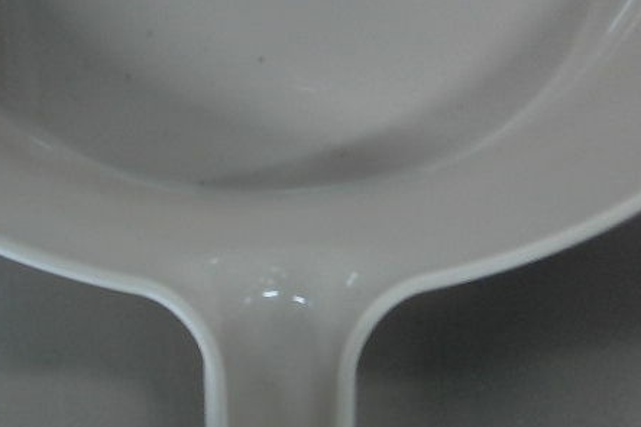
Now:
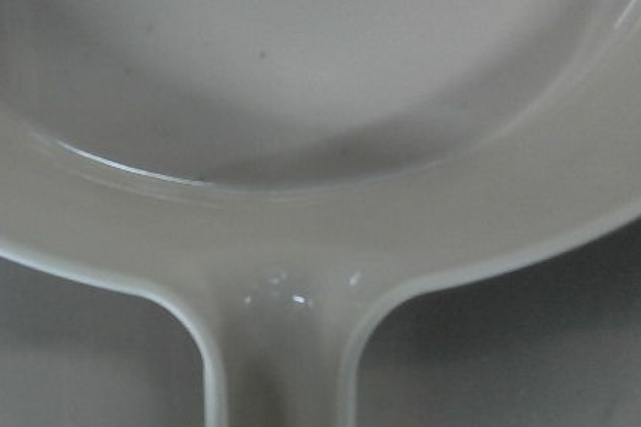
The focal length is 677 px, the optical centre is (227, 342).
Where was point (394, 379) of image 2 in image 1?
[393, 408]
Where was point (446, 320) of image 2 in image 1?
[444, 349]
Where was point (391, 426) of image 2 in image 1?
out of view
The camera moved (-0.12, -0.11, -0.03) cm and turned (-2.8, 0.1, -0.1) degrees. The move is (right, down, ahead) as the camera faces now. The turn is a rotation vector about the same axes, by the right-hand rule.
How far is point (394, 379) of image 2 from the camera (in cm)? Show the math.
Match in image 1: (393, 408)
Lens distortion: small
Corrected for the turn = (393, 408) rotated by (2.8, -0.1, 0.1) degrees = (391, 375)
Parallax in y = 375 - 379 = -4 px, too small to triangulate
Estimated depth ≈ 20.8 cm
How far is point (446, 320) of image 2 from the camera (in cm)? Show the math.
Match in image 1: (444, 349)
Lens distortion: small
Corrected for the turn = (444, 349) rotated by (2.8, -0.1, 0.1) degrees = (443, 316)
Parallax in y = 316 - 320 = -4 px, too small to triangulate
Estimated depth ≈ 20.1 cm
